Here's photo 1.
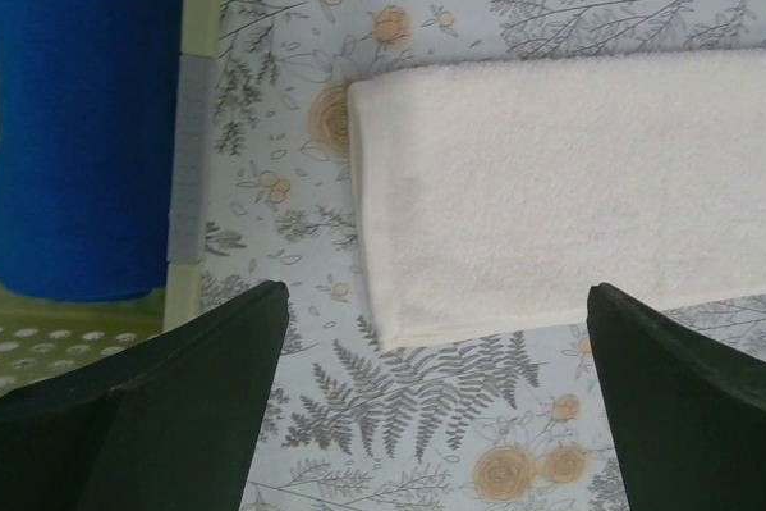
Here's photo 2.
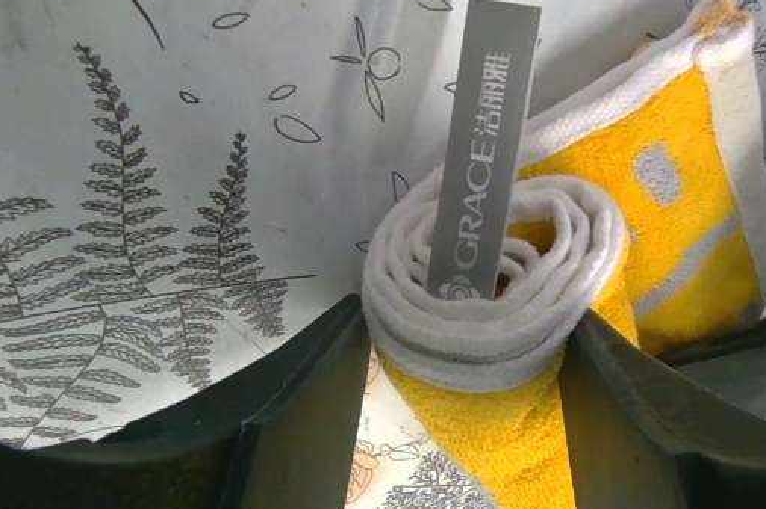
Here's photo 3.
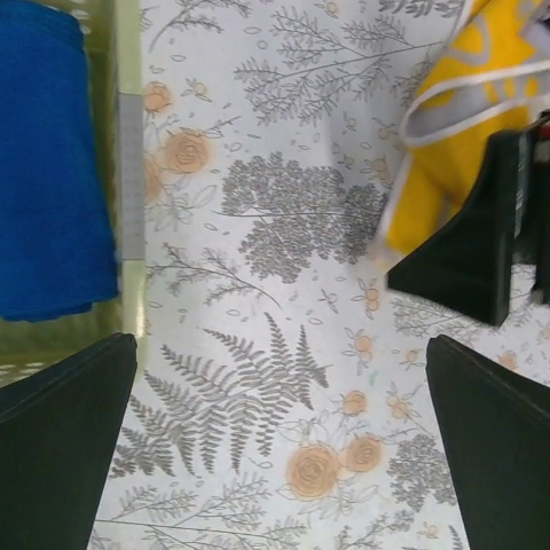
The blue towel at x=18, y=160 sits 17.1 cm from the gripper's fingertips.
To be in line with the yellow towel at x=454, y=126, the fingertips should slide 12.7 cm right.
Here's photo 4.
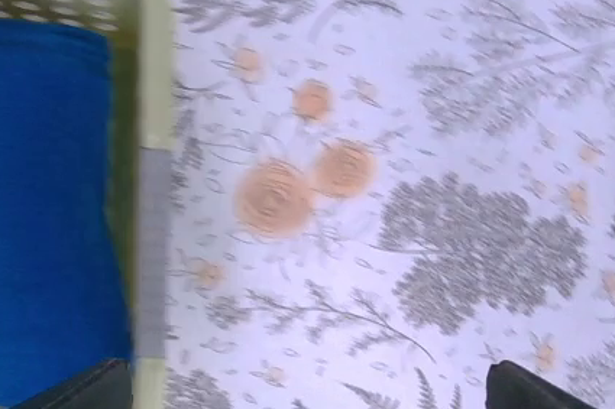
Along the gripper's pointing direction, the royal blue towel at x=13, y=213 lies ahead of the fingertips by 9.5 cm.
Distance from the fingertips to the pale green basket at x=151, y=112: 12.8 cm.
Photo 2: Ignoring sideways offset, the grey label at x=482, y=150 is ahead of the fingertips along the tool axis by 0.6 cm.
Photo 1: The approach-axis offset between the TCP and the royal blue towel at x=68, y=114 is 8.9 cm.
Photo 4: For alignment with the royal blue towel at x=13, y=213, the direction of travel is left.
